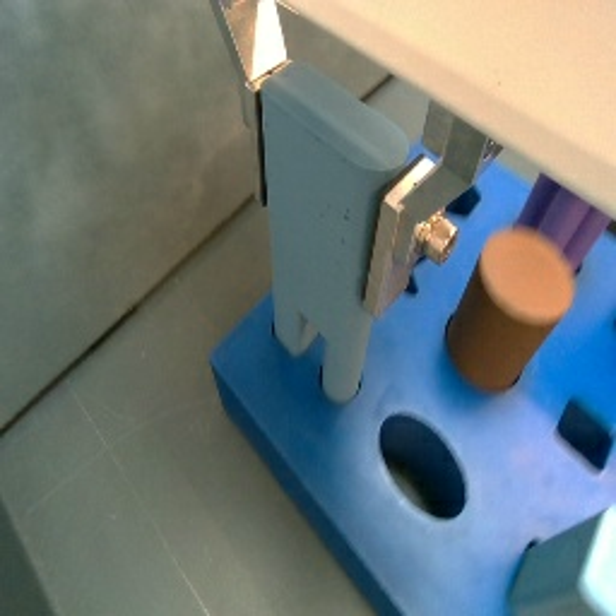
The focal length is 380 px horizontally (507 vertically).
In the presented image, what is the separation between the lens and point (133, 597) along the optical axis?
0.197 metres

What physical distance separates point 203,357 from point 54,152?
0.460ft

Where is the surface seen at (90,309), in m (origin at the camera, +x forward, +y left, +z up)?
(0.259, 0.145, 0.001)

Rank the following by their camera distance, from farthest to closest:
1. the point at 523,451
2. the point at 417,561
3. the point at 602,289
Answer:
1. the point at 602,289
2. the point at 523,451
3. the point at 417,561

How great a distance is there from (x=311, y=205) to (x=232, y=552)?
155 mm

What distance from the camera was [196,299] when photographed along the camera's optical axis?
11.24 inches

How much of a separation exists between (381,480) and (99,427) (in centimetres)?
17.8

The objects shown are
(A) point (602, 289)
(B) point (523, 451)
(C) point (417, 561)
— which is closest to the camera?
(C) point (417, 561)

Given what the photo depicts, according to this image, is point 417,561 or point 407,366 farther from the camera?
point 407,366

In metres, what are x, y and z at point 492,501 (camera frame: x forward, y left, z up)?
(0.173, -0.088, -0.066)

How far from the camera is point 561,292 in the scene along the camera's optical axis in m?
0.163

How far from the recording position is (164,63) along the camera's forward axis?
0.282 meters

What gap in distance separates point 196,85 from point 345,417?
22.9 cm

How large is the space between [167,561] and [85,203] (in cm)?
18.3

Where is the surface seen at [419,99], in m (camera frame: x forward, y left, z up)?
(0.409, -0.130, 0.173)

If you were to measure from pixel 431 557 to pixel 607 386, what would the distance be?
4.87 inches

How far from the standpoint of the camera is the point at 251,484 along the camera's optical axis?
0.224 metres

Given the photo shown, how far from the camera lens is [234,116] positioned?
316 mm

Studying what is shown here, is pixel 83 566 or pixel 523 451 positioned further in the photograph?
pixel 83 566

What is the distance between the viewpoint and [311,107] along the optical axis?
116mm

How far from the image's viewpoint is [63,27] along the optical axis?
0.808ft

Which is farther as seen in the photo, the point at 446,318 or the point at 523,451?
the point at 446,318

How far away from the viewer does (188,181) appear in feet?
0.971
